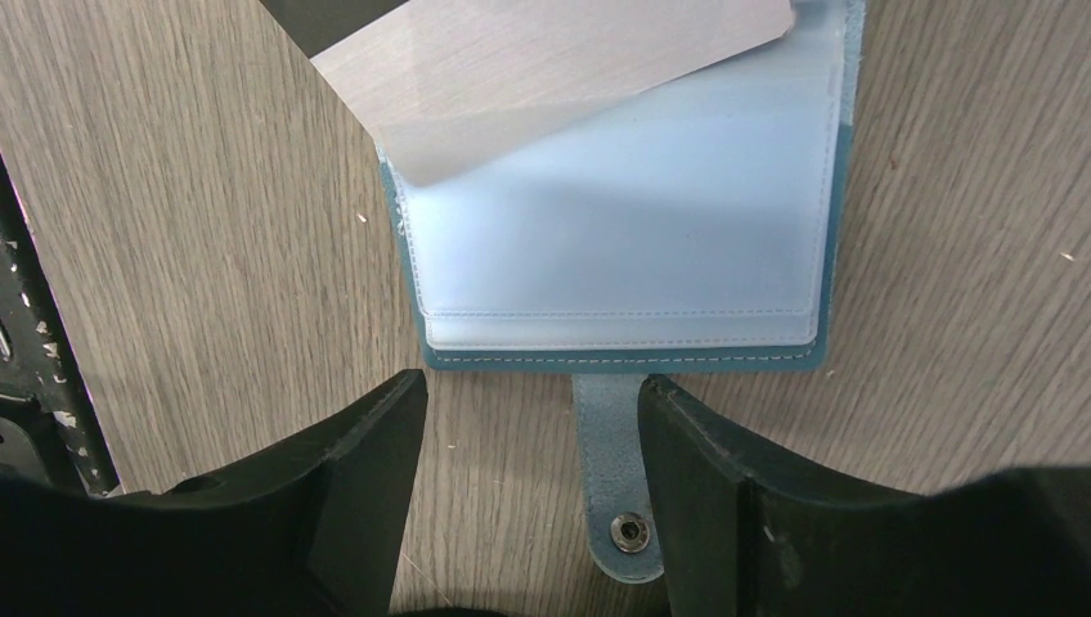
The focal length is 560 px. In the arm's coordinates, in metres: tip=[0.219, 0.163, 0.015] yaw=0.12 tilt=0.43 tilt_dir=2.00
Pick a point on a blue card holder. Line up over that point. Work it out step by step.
Blue card holder: pixel (627, 251)
Going straight down, the gripper lands at: (532, 366)
Error right in the picture ≈ 0.024 m
Error up in the picture ≈ 0.039 m
Picture right, in the arm's axes = (cos(yaw), sin(yaw)) = (cos(0.12), sin(0.12)) = (0.993, 0.120)
Picture up, in the arm's axes = (-sin(yaw), cos(yaw)) = (-0.120, 0.993)
Move = error right × picture right + error up × picture up = 0.024 × (0.993, 0.120) + 0.039 × (-0.120, 0.993) = (0.019, 0.042) m
Goal = tip + move = (0.219, 0.163) + (0.019, 0.042) = (0.238, 0.205) m
Length of the move = √(0.019² + 0.042²) = 0.046 m
Lined up already (within 0.02 m)? 0.046 ≥ 0.02, so no
